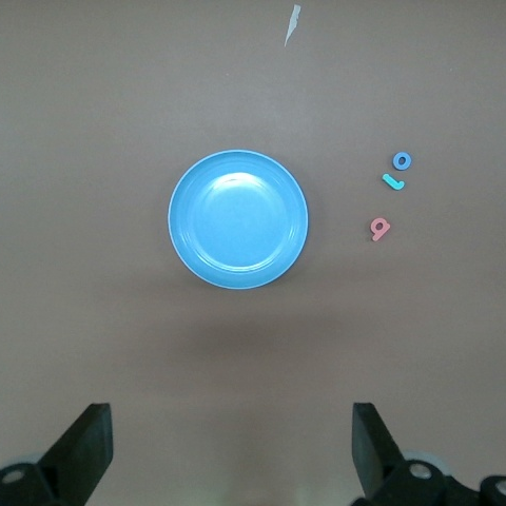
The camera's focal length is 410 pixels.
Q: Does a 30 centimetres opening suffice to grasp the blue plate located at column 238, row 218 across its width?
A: yes
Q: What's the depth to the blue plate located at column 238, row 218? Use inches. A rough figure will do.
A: 24
